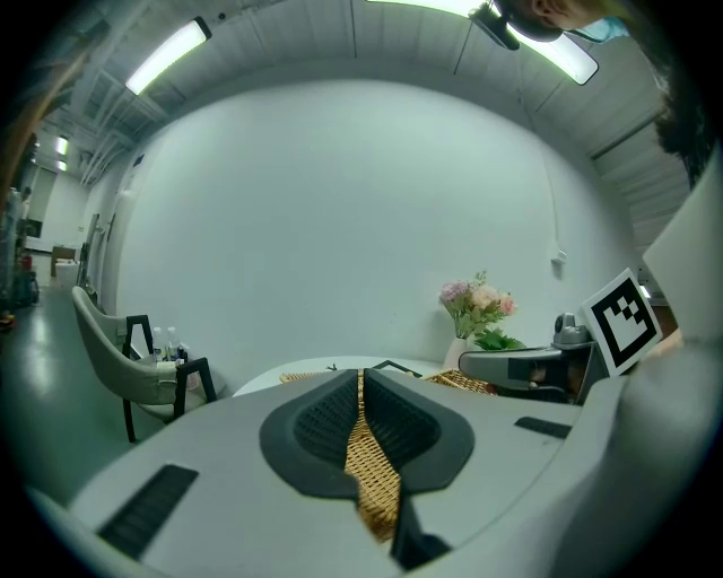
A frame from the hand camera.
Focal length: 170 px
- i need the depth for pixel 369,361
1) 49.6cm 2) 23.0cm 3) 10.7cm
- 1) 49.6cm
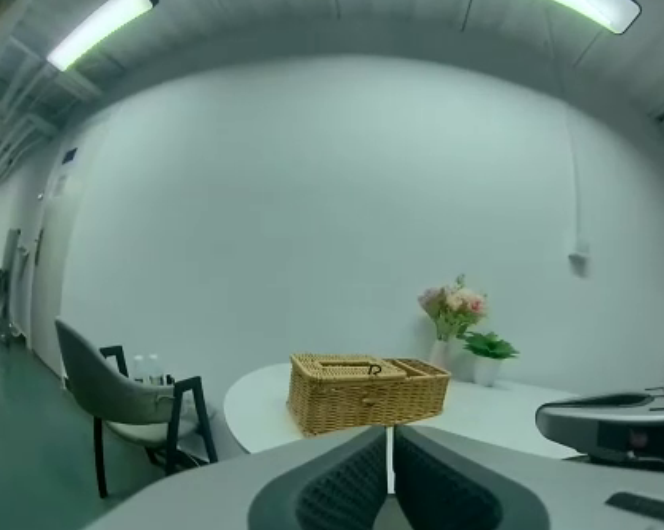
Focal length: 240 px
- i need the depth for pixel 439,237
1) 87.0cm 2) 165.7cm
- 1) 87.0cm
